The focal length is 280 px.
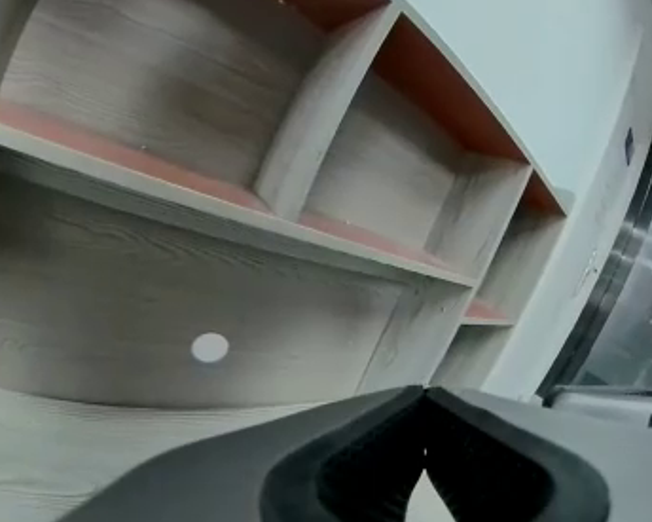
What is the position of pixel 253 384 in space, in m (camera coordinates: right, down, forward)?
(-0.125, 0.197, 0.466)

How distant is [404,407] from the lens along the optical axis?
0.293ft

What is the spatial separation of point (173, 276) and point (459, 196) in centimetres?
44.4

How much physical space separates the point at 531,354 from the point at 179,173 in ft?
5.430

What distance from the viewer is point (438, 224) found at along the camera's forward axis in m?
0.480

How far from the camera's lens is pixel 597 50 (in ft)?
1.586

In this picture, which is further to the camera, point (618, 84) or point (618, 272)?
point (618, 272)

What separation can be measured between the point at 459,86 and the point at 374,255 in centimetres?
21.3

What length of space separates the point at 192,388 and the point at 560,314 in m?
1.751

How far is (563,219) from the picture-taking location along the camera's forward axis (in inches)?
18.78

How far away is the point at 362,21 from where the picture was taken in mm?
219

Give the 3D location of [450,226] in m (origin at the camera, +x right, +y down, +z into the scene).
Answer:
(0.210, -0.060, 0.456)

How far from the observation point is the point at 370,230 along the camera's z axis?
0.442 meters

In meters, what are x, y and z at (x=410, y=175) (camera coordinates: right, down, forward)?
(0.129, -0.137, 0.429)

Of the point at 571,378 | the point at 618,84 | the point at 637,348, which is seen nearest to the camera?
the point at 618,84

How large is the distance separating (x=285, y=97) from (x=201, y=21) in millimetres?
124

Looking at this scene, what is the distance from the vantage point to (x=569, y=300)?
128.8 cm

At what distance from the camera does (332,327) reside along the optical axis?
487 mm

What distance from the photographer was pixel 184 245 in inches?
13.53

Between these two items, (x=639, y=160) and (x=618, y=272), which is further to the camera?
(x=618, y=272)

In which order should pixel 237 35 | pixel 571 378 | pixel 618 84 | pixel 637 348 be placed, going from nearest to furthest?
1. pixel 237 35
2. pixel 618 84
3. pixel 637 348
4. pixel 571 378

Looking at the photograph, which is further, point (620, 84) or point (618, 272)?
point (618, 272)

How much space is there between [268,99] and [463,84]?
8.73 inches
